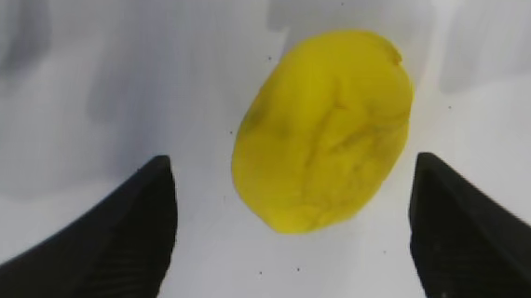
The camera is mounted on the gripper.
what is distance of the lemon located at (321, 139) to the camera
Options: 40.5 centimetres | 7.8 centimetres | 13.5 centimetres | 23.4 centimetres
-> 13.5 centimetres
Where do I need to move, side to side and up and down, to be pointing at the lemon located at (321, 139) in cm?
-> right: 1.0 centimetres, up: 0.4 centimetres
